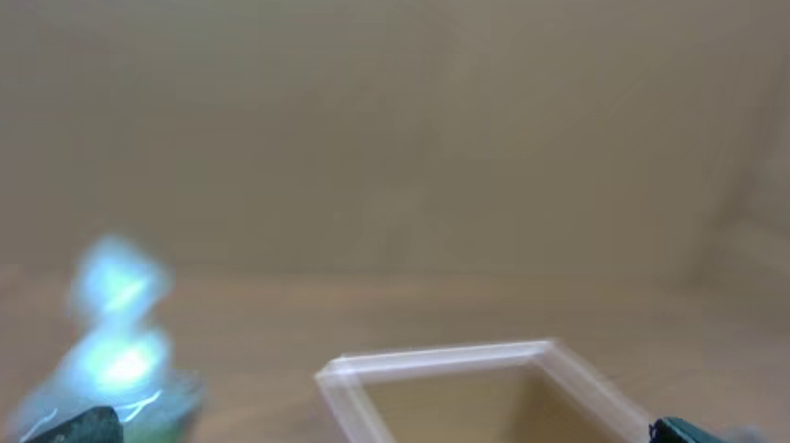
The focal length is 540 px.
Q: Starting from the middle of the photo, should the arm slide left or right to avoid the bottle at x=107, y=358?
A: right
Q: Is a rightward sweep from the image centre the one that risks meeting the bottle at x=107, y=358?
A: no
